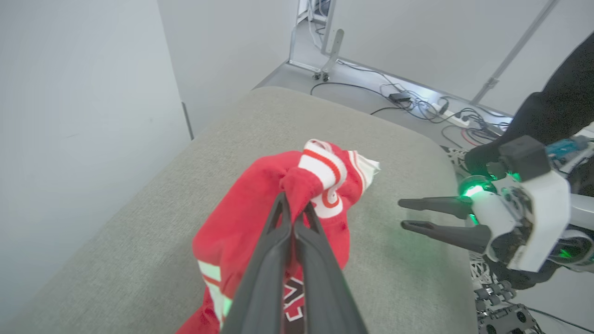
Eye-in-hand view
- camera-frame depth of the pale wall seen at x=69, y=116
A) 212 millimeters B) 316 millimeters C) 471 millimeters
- B) 316 millimeters
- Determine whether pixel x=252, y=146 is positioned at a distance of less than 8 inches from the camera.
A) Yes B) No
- B) No
